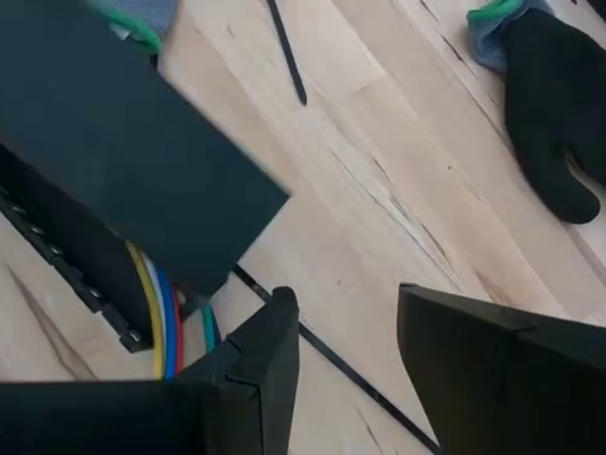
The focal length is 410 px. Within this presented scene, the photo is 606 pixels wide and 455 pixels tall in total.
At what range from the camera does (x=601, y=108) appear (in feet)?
0.878

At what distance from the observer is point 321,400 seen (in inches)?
8.41

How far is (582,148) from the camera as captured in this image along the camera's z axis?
10.34 inches

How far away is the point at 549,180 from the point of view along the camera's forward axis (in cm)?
25.8

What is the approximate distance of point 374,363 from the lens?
0.222m

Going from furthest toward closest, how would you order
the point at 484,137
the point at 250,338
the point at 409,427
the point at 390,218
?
the point at 484,137
the point at 390,218
the point at 409,427
the point at 250,338

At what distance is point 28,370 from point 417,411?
0.652 feet

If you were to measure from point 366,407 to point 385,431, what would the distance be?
16 millimetres

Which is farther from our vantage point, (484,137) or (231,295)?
(484,137)

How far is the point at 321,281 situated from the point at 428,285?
6.4 cm

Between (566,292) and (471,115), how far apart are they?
0.419 feet

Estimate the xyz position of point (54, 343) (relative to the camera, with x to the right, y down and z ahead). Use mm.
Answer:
(-123, 57, 203)

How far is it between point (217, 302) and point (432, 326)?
0.153 m

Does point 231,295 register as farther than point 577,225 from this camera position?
No

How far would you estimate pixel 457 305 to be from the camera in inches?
3.12

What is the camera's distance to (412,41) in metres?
0.281

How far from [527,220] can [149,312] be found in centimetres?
23.1

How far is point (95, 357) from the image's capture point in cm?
20.4

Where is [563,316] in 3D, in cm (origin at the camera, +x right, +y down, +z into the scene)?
(15.9, 5.4, 24.5)

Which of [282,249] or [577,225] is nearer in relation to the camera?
[282,249]

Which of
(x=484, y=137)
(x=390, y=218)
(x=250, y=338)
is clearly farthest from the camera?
(x=484, y=137)

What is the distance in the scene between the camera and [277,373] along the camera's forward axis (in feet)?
0.236

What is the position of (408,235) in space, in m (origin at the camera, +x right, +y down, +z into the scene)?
(0.063, 0.005, 0.244)
